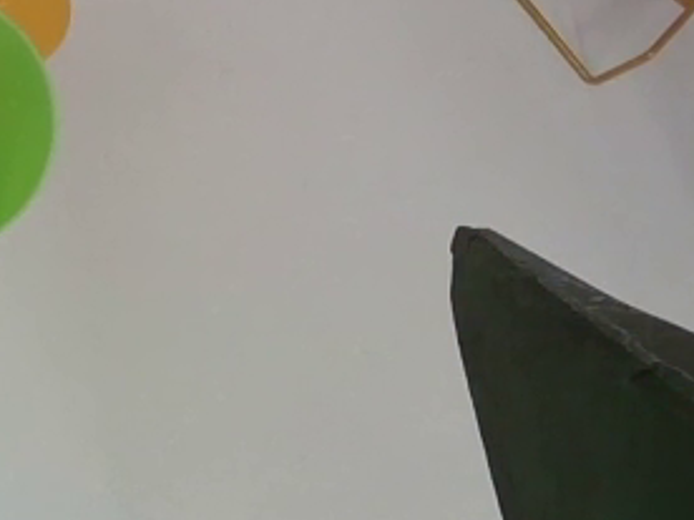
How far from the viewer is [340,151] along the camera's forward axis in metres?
0.513

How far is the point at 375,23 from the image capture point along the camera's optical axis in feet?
1.781

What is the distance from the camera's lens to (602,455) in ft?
0.353

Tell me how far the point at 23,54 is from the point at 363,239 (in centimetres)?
26.5

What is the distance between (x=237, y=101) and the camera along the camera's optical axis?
0.489m

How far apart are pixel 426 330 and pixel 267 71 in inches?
6.06

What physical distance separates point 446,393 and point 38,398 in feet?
0.673

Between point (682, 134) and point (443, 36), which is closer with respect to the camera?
point (443, 36)

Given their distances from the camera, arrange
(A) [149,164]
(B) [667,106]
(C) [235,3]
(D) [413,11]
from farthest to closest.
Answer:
(B) [667,106] > (D) [413,11] > (C) [235,3] > (A) [149,164]

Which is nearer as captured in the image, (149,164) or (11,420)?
(11,420)

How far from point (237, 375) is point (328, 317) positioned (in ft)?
0.185

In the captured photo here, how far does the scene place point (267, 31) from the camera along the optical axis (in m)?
0.507

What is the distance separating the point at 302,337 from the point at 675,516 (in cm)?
39.0

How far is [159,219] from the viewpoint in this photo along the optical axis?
45.6 centimetres

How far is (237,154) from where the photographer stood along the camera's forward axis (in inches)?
19.01

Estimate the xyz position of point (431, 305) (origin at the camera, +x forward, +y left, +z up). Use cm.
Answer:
(52.1, -4.1, -2.2)

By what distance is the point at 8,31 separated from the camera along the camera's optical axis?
0.873 ft

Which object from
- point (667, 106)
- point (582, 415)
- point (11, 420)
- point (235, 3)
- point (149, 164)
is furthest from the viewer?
point (667, 106)

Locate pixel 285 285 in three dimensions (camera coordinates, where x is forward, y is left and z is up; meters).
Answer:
(0.482, 0.031, -0.012)

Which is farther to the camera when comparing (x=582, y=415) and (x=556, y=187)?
(x=556, y=187)

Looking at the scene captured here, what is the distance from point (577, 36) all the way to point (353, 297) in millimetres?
236

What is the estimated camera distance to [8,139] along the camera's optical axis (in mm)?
290

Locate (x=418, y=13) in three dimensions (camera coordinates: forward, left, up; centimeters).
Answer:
(55.8, -4.1, 14.0)
